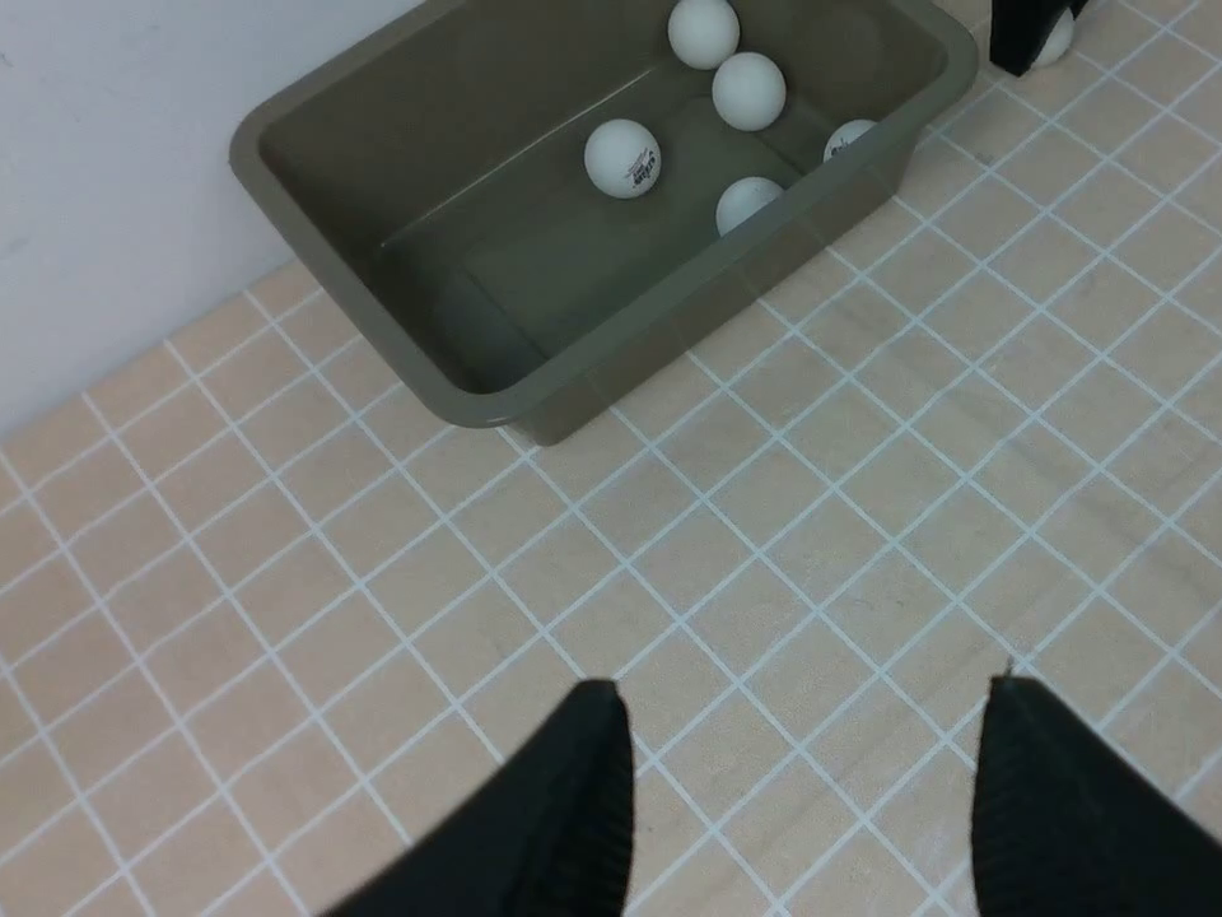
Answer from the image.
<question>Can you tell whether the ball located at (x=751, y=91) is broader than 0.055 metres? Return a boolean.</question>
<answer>false</answer>
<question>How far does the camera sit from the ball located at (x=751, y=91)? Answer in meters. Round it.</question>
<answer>approximately 0.61 metres</answer>
